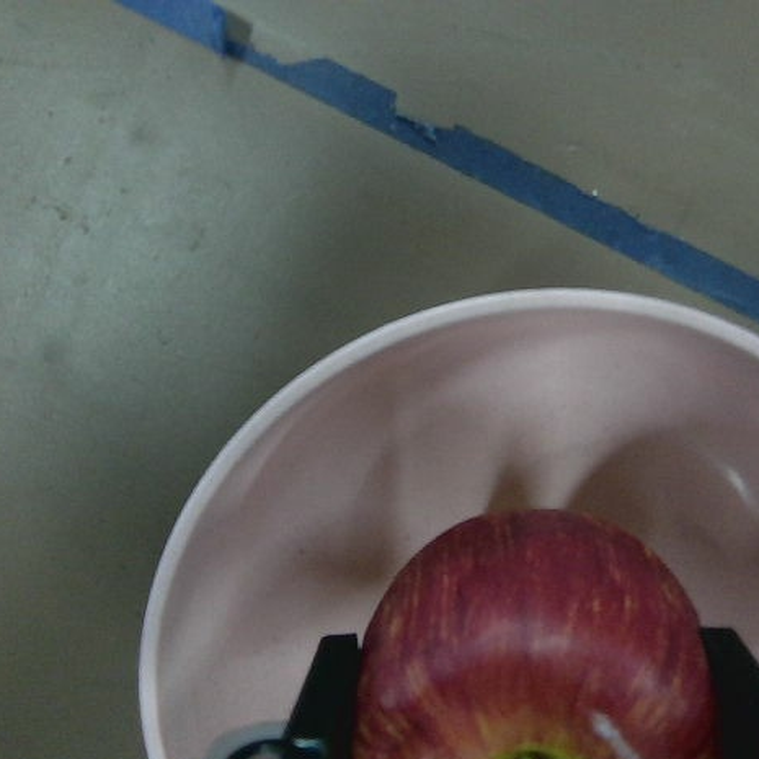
Distance from the claw tips to the apple is estimated at 0.04 meters.
To reach the bowl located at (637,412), the hand has to go right.
In the eye-in-hand camera, the up/down gap between the gripper's aim and the bowl is 0.05 meters up.
